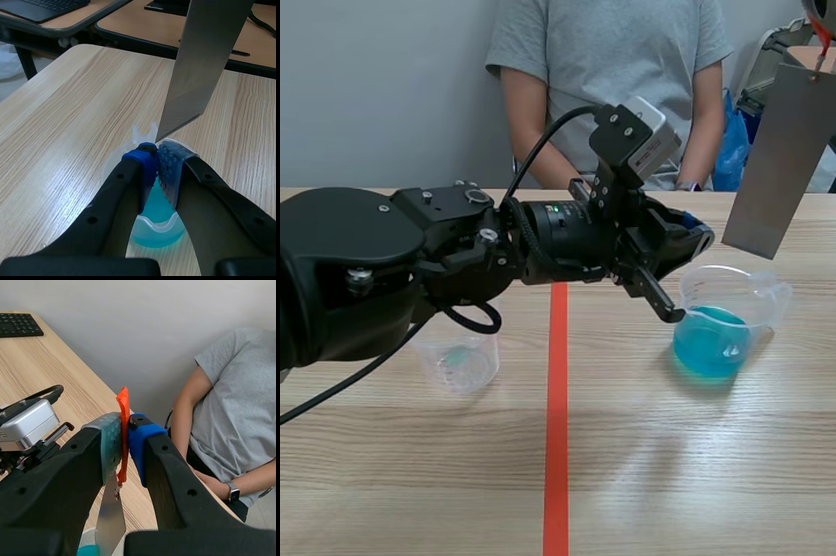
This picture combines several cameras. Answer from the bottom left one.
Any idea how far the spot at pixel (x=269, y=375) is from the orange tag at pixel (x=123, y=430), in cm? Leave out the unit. 75.2
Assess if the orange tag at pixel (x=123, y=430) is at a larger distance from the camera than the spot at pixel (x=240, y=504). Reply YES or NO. NO
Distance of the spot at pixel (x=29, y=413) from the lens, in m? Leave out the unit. 0.200
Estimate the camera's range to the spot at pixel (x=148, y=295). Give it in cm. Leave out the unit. 78.8
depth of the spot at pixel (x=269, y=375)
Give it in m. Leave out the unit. 0.718
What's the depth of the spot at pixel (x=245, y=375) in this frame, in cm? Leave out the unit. 74.2
